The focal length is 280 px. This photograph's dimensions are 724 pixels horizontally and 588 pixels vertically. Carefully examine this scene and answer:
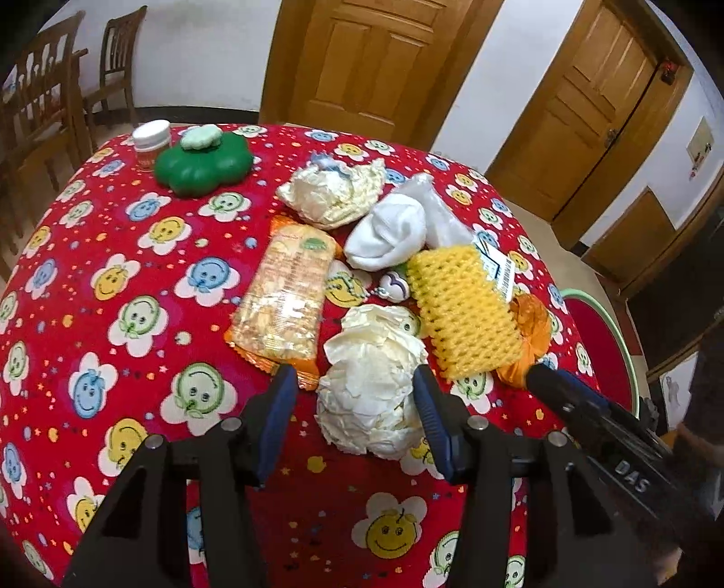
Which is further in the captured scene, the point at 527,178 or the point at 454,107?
the point at 527,178

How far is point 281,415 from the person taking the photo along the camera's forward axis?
0.296 feet

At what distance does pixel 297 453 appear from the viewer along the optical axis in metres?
0.114

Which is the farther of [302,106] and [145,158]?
[302,106]

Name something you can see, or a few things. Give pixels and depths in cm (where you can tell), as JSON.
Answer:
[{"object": "red flowered tablecloth", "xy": [135, 253], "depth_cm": 14.5}, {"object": "orange wrapper", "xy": [531, 326], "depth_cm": 16.9}, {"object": "white jar", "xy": [151, 138], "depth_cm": 16.8}, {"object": "yellow foam net", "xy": [465, 312]}, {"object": "snack packet", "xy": [285, 299], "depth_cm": 13.7}, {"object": "green flower-shaped container", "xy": [203, 165], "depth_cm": 18.2}]

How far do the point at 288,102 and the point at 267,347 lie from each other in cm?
174.4

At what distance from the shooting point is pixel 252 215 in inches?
7.54

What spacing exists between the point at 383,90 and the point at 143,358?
1.677 m

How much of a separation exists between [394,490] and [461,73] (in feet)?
4.985

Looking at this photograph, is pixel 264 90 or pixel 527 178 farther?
pixel 527 178

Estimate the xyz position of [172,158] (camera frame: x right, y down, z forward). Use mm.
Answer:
(-159, -120, 176)

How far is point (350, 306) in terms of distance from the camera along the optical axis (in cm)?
16.9

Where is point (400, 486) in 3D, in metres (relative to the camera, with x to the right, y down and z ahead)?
(0.021, 0.093, 0.115)

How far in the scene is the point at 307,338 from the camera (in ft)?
0.432

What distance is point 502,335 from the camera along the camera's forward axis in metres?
0.150

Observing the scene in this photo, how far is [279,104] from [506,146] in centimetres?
130.4

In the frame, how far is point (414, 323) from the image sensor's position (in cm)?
17.3

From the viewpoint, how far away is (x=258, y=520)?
0.090 meters
